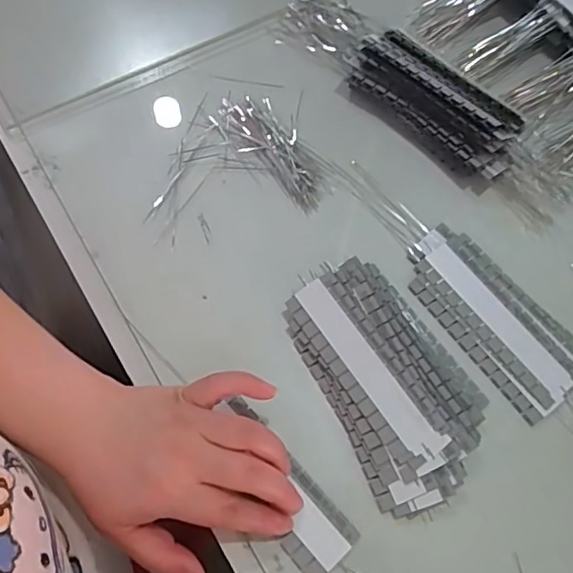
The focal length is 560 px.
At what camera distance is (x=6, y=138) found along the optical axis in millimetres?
446

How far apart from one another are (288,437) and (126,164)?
9.67 inches

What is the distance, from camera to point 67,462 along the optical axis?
0.30 metres

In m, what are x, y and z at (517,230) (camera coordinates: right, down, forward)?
(0.179, -0.043, 0.431)

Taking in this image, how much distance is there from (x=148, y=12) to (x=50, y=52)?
0.17 metres

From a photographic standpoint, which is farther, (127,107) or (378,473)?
(127,107)

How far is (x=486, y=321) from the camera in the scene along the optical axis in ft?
1.30

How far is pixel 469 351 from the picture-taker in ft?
1.29

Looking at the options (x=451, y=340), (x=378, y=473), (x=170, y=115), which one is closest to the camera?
(x=378, y=473)

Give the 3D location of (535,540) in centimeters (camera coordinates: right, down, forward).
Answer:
(15.6, 16.0, 34.9)

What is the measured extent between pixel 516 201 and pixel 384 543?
0.28 meters

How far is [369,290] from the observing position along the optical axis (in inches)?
15.10

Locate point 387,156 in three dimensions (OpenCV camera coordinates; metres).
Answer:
(0.084, -0.108, 0.459)

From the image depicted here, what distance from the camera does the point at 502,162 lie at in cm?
44.2

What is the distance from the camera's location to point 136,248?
0.41 metres

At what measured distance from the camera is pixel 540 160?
0.45 m

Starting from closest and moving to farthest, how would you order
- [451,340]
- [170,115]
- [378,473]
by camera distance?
[378,473]
[451,340]
[170,115]

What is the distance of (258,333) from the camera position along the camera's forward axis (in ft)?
1.29

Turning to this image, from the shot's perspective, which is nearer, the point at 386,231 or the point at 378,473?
the point at 378,473

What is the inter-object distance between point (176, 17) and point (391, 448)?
781mm

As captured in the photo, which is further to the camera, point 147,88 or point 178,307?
point 147,88

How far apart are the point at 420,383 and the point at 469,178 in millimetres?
182

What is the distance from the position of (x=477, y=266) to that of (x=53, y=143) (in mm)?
347
